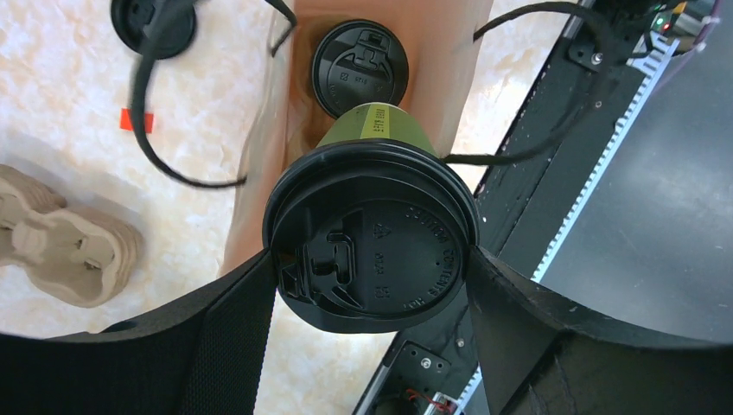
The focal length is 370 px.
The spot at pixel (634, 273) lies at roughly 48.6 centimetres from the camera.
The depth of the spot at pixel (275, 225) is 13.5 centimetres.
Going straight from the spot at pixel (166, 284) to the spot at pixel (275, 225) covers 45.0 centimetres.
